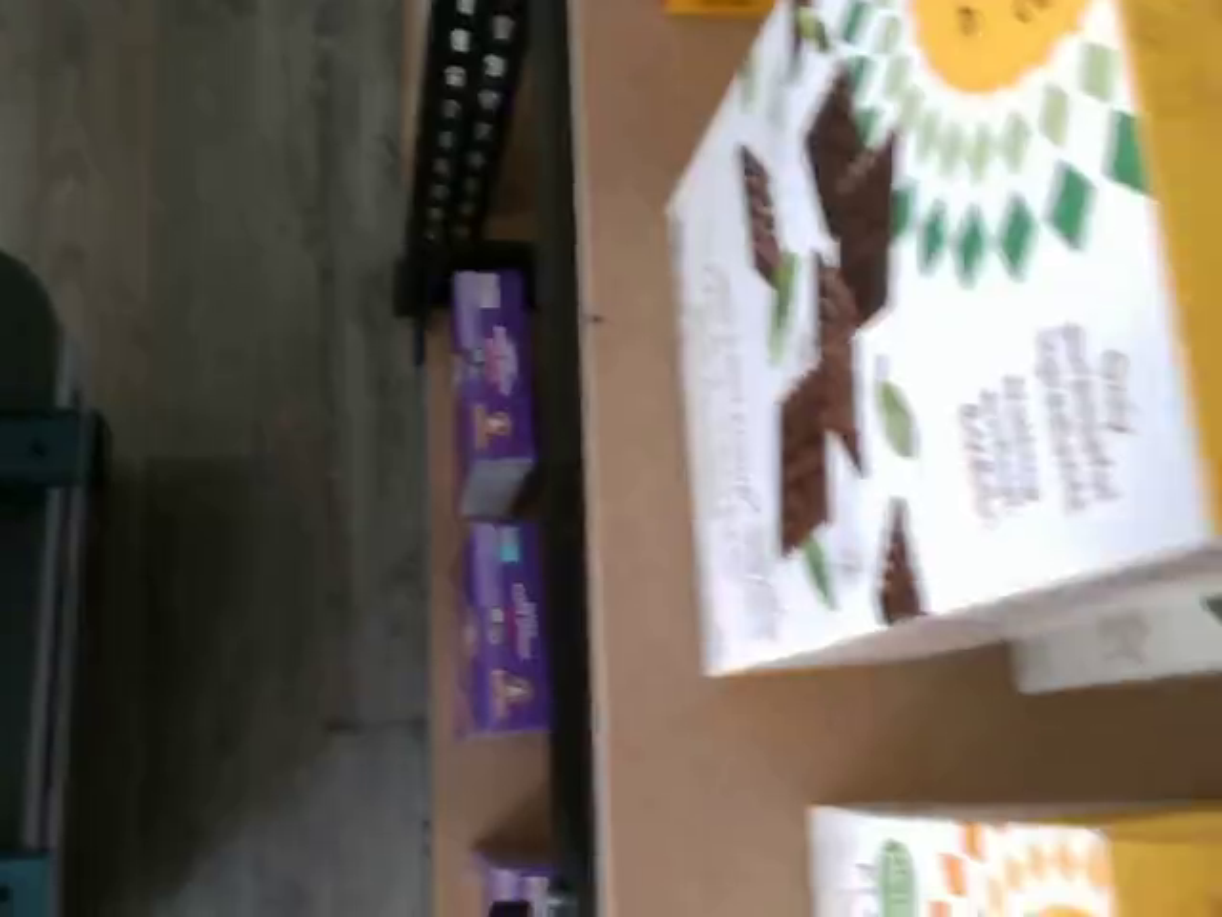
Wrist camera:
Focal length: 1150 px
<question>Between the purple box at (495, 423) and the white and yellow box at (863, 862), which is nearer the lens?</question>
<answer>Between the white and yellow box at (863, 862) and the purple box at (495, 423), the one more in the foreground is the white and yellow box.</answer>
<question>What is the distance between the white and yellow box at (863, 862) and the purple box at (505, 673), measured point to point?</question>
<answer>The vector from the white and yellow box at (863, 862) to the purple box at (505, 673) has a length of 492 mm.</answer>
